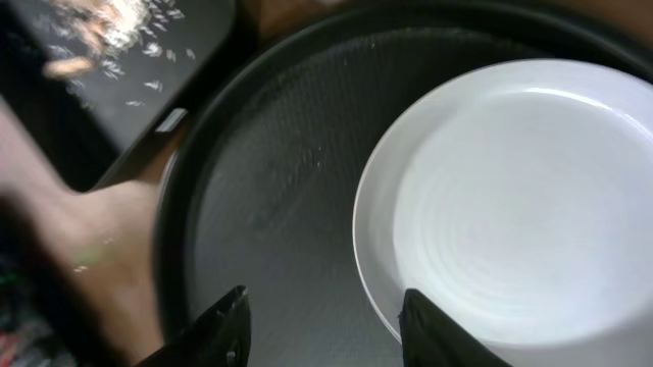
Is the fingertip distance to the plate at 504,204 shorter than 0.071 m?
No
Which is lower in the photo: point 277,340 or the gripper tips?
Point 277,340
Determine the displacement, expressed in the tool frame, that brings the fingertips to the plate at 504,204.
0.108 m right / 0.023 m down / 0.104 m forward
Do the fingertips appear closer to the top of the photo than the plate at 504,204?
No
